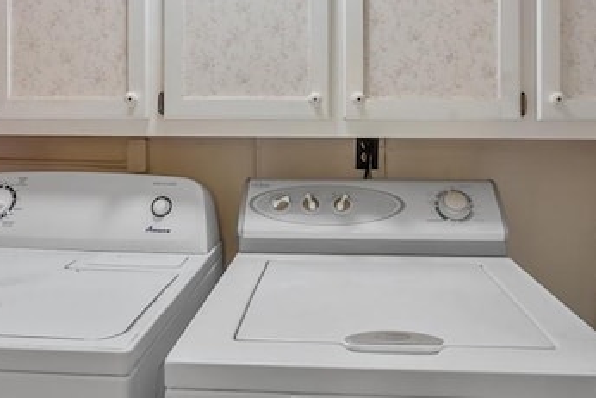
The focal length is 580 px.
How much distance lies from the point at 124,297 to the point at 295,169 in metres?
0.75

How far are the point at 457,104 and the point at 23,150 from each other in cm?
138

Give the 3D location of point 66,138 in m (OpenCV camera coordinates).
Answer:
(-0.75, -0.20, 1.87)

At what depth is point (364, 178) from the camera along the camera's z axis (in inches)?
69.9

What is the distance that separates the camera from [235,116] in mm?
1445

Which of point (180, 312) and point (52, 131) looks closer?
point (180, 312)

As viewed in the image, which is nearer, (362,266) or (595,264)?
(362,266)

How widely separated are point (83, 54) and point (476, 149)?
1.17m

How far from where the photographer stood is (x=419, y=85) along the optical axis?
1399 mm

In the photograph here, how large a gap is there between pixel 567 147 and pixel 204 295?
116cm

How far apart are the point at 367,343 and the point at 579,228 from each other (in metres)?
1.12

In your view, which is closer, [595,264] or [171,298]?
[171,298]

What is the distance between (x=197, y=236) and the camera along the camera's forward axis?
1558 mm

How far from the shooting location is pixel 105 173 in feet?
5.65

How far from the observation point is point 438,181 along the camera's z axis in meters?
1.64

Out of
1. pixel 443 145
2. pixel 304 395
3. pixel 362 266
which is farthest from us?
pixel 443 145

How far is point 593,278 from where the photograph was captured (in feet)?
5.90

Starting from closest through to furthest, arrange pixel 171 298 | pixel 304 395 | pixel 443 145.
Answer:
pixel 304 395 < pixel 171 298 < pixel 443 145

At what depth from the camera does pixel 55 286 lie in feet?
4.21

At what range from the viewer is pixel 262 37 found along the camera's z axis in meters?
1.41

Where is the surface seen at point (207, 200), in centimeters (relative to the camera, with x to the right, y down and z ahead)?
(-25, 0, 164)

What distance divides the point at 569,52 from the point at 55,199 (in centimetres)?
140

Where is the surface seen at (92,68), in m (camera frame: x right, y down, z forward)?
(-0.53, -0.34, 1.47)
